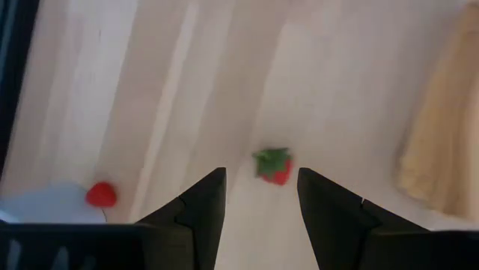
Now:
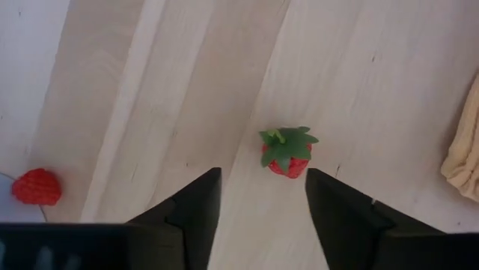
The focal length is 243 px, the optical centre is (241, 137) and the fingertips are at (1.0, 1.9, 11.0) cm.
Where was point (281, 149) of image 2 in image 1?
[269, 164]
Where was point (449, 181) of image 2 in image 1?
[401, 184]
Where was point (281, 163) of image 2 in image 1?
[271, 175]
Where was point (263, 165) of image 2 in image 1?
[258, 176]
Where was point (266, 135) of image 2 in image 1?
[259, 154]
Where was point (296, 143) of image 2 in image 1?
[279, 160]
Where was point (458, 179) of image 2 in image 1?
[406, 183]
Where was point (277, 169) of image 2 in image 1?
[268, 179]
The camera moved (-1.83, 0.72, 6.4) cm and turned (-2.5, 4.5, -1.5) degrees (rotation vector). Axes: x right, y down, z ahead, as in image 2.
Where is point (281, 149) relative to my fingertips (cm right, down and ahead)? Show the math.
Match in image 1: (269, 164)
Lens distortion: small
With the camera's turn undone = (269, 164) rotated by (2.5, -4.5, 1.5) degrees = (249, 154)
Parallax in x = 249 - 281 = -32 px
Pixels from centre = 249 - 241 = 8 px
Depth = (focal length · move right - pixels from centre · move ahead) / parallax = (243 · (-1.83) - 8 · 6.4) / (-32) = (-444.69 - 51.2) / (-32) = -495.89 / (-32) = 15.5 cm
Right of the camera = (x - centre x) · depth / focal length = (281 - 241) · 15.5 / 243 = 2.6 cm
Down from the camera = (y - centre y) · depth / focal length = (149 - 137) · 15.5 / 243 = 0.8 cm
Offset = (right, down, depth) - fingertips = (2.6, 0.8, 15.5) - (1.0, 1.9, 11.0) = (1.6, -1.1, 4.5) cm
If I closed now, would that point be between the fingertips? no
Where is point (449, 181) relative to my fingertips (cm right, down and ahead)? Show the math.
Match in image 1: (401, 184)
Lens distortion: small
With the camera's turn undone = (401, 184) rotated by (2.5, -4.5, 1.5) degrees = (373, 175)
Parallax in x = 373 - 449 = -76 px
Pixels from centre = 373 - 241 = 132 px
Depth = (focal length · move right - pixels from centre · move ahead) / parallax = (243 · (-1.83) - 132 · 6.4) / (-76) = (-444.69 - 844.8) / (-76) = -1289.49 / (-76) = 17.0 cm
Right of the camera ≈ 14.7 cm
Down from the camera ≈ 3.1 cm
Offset = (right, down, depth) - fingertips = (14.7, 3.1, 17.0) - (1.0, 1.9, 11.0) = (13.7, 1.2, 6.0) cm
If I closed now, would that point be between the fingertips? no
